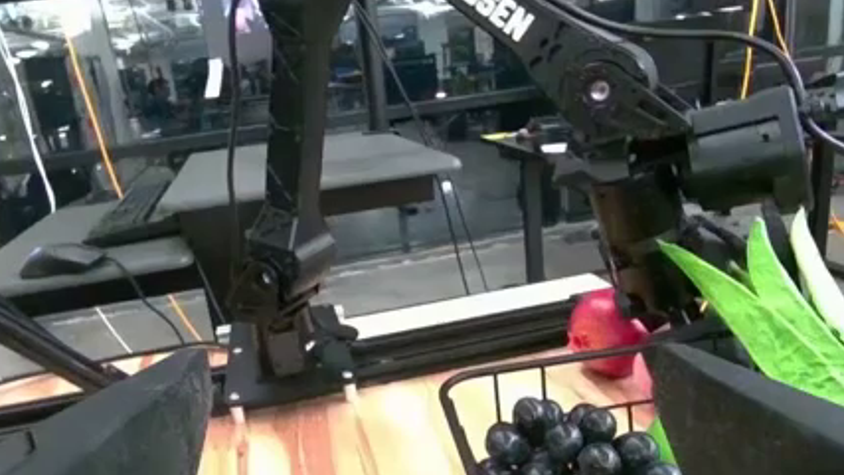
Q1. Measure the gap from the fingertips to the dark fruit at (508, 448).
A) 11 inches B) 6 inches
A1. A

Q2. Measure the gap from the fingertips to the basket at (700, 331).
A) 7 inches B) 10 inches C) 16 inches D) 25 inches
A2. C

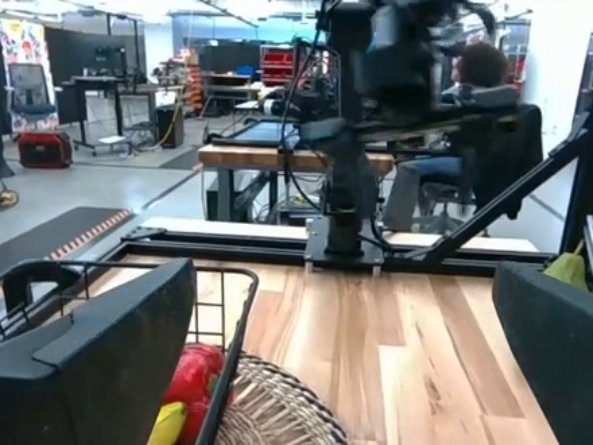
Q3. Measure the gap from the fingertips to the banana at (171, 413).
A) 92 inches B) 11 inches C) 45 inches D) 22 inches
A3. B

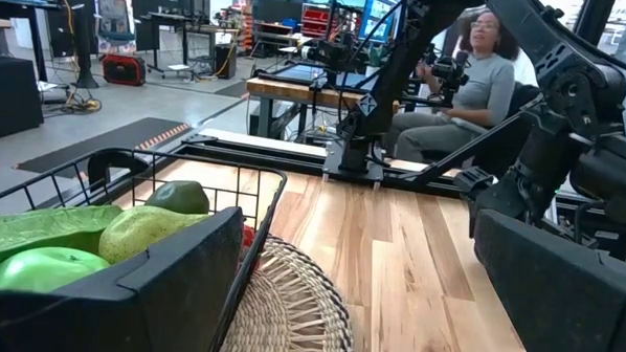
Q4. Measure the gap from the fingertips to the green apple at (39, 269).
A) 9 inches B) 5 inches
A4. A

